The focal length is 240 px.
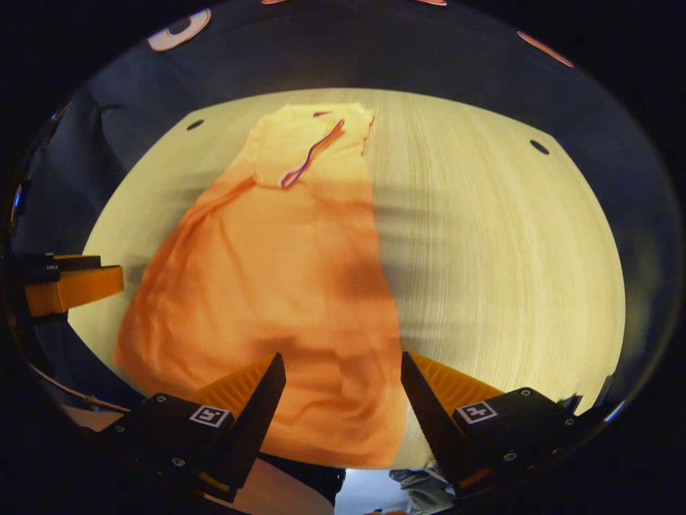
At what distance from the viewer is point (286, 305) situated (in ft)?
0.600

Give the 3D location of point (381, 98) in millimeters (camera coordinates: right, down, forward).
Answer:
(88, -405, 390)

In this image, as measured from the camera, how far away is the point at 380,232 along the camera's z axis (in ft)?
0.720

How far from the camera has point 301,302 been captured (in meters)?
0.184

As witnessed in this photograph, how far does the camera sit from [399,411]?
0.452 feet

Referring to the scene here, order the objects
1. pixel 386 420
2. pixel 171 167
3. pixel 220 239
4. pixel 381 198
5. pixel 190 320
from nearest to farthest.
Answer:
pixel 386 420 < pixel 190 320 < pixel 220 239 < pixel 381 198 < pixel 171 167

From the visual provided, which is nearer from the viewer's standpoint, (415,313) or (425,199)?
(415,313)

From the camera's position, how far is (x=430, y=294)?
19.0cm

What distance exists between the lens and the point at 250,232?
0.216 meters

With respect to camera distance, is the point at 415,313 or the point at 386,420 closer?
the point at 386,420

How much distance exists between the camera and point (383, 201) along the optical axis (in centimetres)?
24.0

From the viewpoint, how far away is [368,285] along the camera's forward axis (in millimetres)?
192

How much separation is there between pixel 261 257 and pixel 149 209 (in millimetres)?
263

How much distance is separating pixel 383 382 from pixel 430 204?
0.205 m

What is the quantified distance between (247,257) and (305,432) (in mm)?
186

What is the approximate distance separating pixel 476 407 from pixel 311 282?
161 mm

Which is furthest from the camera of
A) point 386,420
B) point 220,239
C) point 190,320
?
point 220,239

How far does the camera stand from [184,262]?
0.200 meters

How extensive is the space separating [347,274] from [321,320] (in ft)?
0.165

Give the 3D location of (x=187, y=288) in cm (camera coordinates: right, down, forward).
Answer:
(-15.4, 3.4, 18.8)

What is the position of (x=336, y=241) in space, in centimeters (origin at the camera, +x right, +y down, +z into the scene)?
(-0.6, -1.7, 21.1)

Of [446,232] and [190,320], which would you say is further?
[446,232]

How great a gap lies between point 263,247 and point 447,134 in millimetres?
367
